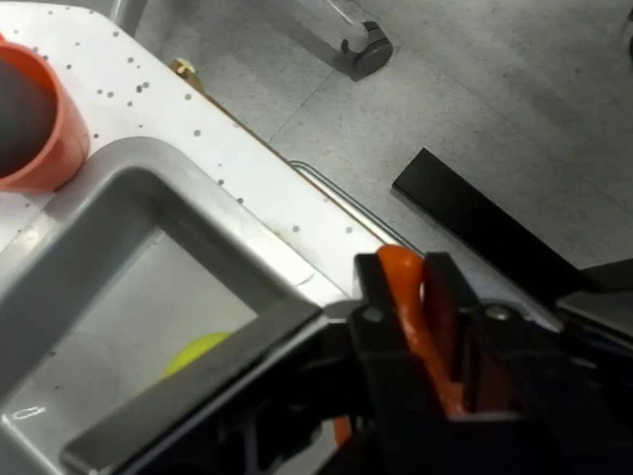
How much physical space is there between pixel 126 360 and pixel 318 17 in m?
0.703

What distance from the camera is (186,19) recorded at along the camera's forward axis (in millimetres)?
858

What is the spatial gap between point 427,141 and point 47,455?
2.223 feet

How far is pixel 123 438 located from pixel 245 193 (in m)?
0.164

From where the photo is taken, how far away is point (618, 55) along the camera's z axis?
2.804 ft

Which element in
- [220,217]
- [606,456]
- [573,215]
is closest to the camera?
[606,456]

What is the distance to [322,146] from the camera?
82.7 centimetres

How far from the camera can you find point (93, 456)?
82 mm

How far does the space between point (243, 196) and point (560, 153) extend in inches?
28.37

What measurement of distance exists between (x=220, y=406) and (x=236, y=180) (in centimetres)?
15.8

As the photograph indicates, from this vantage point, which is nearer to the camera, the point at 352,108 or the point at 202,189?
the point at 202,189

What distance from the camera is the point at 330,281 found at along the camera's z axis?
0.762ft

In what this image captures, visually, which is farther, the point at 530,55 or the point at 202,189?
the point at 530,55

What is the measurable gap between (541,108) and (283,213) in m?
0.726

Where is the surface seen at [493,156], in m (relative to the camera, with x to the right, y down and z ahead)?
(0.265, -0.121, 0.833)

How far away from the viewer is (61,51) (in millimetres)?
255

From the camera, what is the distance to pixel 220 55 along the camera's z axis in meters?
0.846

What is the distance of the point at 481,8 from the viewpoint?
871mm

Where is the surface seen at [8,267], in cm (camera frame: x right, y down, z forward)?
(-13.1, 1.3, 23.8)

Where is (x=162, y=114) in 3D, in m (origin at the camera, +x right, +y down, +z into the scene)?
(-0.069, -0.055, 0.249)

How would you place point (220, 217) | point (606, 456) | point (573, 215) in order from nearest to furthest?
point (606, 456) < point (220, 217) < point (573, 215)

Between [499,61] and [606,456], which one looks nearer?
[606,456]

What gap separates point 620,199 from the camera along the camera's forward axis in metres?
0.819
